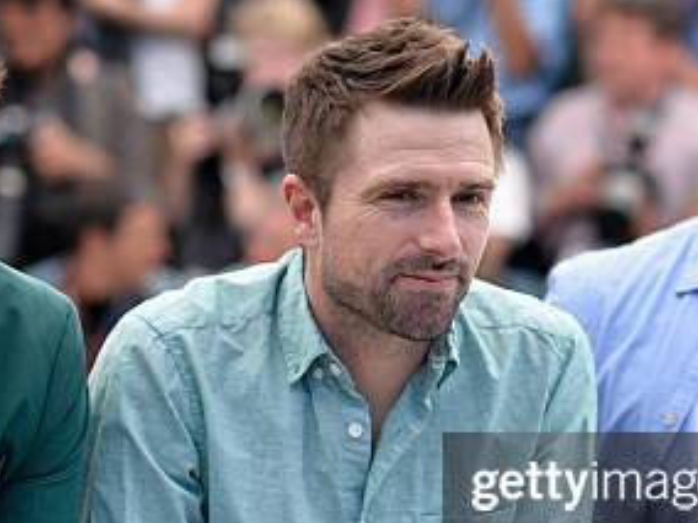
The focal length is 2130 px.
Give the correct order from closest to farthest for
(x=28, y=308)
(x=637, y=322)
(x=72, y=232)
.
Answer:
1. (x=28, y=308)
2. (x=637, y=322)
3. (x=72, y=232)

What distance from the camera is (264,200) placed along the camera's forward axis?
562cm

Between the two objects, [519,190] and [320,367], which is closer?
[320,367]

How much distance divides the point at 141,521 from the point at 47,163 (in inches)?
118

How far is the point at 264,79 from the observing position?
18.9 feet

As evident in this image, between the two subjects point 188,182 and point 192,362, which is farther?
point 188,182

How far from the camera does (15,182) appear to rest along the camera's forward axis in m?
5.36

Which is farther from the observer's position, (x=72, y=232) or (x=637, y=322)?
(x=72, y=232)

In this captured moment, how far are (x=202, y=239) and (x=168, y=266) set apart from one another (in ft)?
0.63

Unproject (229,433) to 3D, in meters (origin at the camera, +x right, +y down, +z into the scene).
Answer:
(-0.14, 0.21, 2.58)

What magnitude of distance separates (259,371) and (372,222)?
241mm

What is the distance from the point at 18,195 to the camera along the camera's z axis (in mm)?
5351

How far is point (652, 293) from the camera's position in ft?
9.84

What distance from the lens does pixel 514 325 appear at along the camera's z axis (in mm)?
2703

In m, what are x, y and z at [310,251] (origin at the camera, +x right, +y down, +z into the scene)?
(-0.05, -0.01, 2.68)

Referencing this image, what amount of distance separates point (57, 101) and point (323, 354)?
306 centimetres

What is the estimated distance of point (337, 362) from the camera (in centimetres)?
261

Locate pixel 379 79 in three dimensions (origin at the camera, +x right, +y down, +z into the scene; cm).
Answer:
(4, -22, 257)

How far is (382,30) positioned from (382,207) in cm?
24

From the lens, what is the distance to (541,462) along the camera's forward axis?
267 cm

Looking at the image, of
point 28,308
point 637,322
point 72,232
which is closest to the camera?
point 28,308

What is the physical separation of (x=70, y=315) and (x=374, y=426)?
41 centimetres

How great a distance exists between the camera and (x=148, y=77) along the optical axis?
5.81 meters
